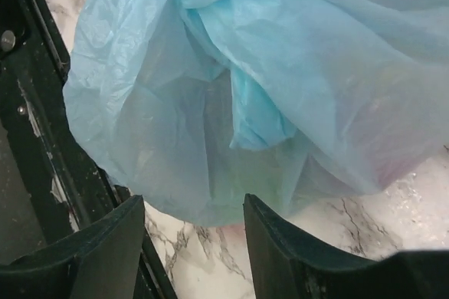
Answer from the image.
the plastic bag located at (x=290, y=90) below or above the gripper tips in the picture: above
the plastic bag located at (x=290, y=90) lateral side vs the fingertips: right
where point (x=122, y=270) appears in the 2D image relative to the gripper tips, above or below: below
